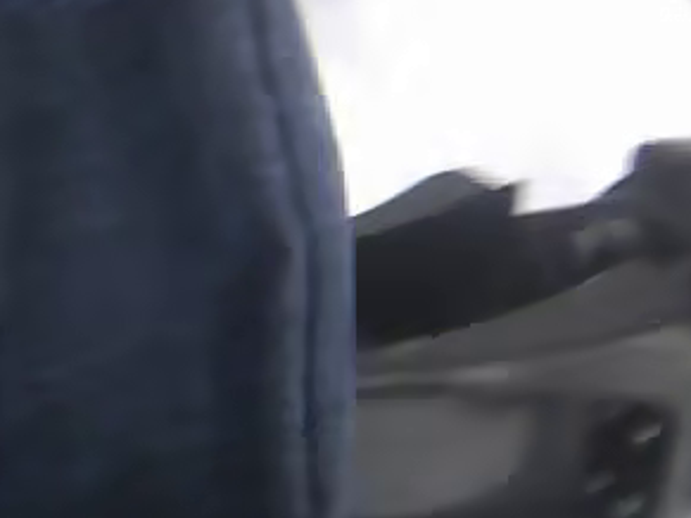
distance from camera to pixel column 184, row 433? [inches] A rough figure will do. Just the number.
5
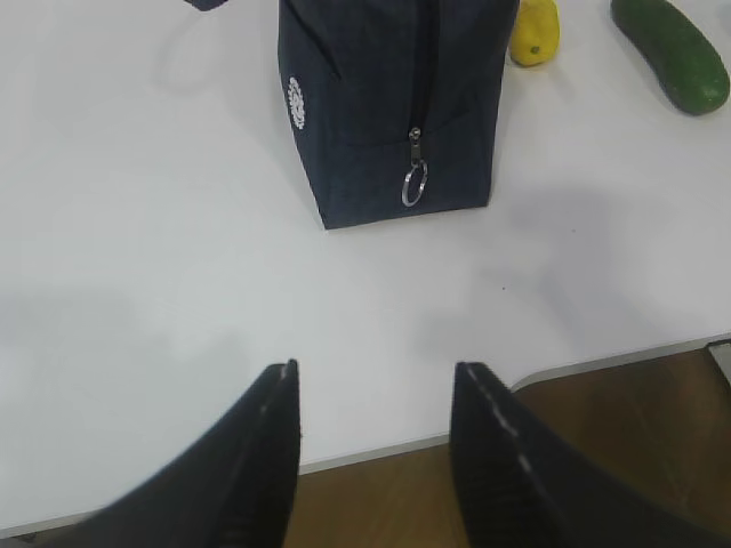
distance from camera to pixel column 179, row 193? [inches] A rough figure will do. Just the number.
17
